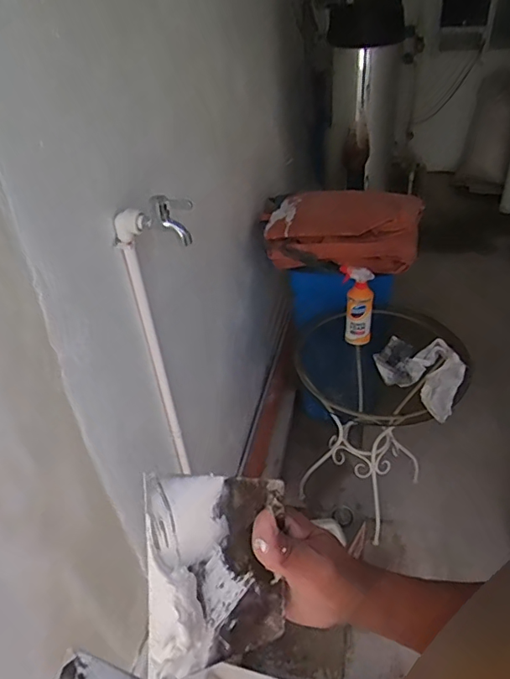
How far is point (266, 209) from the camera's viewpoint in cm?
172.8

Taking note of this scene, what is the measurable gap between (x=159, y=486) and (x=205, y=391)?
1330 mm

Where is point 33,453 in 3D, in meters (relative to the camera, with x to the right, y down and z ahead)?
(-0.306, 0.158, 0.694)

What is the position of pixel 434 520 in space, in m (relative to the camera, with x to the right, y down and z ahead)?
(0.701, 0.711, 1.971)

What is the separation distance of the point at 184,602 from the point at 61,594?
0.605m

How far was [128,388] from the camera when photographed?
953 mm

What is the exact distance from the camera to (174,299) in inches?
58.64

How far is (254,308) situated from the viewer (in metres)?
1.694

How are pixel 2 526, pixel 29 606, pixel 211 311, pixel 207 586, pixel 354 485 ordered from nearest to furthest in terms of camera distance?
pixel 207 586 < pixel 2 526 < pixel 29 606 < pixel 211 311 < pixel 354 485

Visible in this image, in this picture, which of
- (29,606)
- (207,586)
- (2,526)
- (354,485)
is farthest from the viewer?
(354,485)

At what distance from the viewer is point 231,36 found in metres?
1.428

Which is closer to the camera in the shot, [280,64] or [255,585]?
[255,585]

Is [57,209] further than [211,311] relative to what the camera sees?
No

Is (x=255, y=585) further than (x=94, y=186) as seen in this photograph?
No

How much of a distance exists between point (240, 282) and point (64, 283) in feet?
2.949

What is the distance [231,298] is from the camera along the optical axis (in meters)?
1.579

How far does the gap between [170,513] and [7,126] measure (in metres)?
0.494

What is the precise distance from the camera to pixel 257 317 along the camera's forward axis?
171.6 centimetres

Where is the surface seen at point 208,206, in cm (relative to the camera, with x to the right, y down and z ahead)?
(-12.4, -35.3, 133.9)

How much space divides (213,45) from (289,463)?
1391mm

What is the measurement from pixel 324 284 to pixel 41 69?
1060 mm

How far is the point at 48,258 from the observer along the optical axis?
26.22 inches

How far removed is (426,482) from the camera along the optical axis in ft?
6.417
